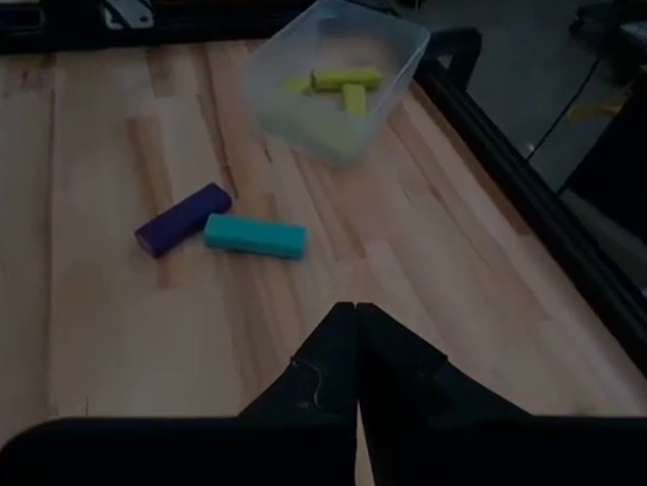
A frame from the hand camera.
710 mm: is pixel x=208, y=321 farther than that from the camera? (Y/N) N
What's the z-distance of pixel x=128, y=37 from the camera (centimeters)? Roughly 49.7 cm from the viewpoint.
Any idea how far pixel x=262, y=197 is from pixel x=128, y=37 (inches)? About 10.9 in, straight-line.
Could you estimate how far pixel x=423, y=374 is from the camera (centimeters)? 6.9 cm, roughly.
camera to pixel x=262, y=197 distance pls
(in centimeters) Close to 38.4 cm.
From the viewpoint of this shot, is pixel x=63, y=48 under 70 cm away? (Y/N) Y
